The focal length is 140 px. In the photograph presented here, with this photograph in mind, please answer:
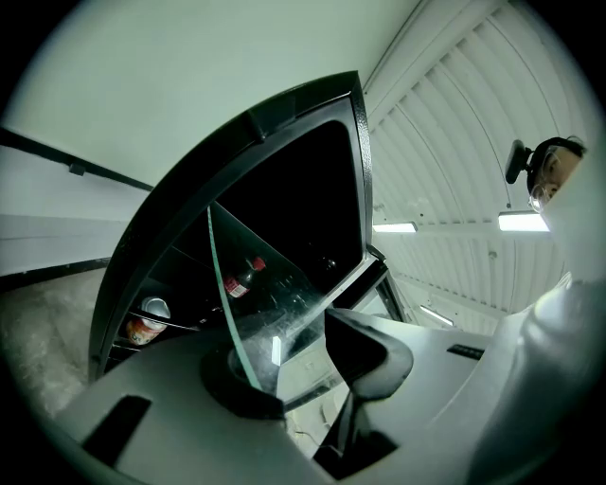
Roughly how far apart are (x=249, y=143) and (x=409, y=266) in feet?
13.469

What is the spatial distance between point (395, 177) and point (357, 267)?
2406mm

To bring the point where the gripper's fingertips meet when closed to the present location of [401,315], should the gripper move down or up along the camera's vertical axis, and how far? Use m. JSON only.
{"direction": "down", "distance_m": 0.200}

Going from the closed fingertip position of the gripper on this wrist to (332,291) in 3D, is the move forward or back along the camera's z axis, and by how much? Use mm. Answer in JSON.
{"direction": "forward", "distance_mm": 223}

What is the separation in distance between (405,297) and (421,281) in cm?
140.3

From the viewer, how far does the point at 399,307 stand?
1.230 ft

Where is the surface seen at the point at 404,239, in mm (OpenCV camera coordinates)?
(2126, -46, 2662)

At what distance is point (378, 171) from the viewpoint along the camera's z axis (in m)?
2.215

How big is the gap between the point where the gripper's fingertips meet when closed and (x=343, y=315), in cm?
3.4

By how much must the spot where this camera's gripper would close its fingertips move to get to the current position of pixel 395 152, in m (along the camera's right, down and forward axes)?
(1.304, -1.342, 1.547)

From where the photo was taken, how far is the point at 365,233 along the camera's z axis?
0.837 feet

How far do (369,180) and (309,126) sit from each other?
0.113 m

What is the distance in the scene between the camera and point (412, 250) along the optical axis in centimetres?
265.5

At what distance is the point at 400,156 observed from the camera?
1649 mm

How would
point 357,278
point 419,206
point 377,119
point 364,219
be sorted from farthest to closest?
1. point 419,206
2. point 377,119
3. point 357,278
4. point 364,219

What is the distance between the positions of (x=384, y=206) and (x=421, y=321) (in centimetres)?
423.3

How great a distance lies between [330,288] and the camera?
13.08 inches

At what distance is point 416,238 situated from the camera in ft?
7.710

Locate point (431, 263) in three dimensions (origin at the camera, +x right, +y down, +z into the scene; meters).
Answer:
(2.602, 0.461, 2.344)

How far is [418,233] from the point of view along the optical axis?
2164 mm

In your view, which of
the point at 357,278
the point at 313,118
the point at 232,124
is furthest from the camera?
the point at 357,278

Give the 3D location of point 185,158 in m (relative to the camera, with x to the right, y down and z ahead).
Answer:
(-0.070, -0.049, 0.063)

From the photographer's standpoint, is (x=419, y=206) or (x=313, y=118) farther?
(x=419, y=206)

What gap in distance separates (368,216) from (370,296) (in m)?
0.248

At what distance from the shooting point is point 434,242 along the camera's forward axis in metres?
2.001

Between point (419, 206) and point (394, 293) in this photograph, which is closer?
point (394, 293)

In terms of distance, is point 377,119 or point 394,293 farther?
point 377,119
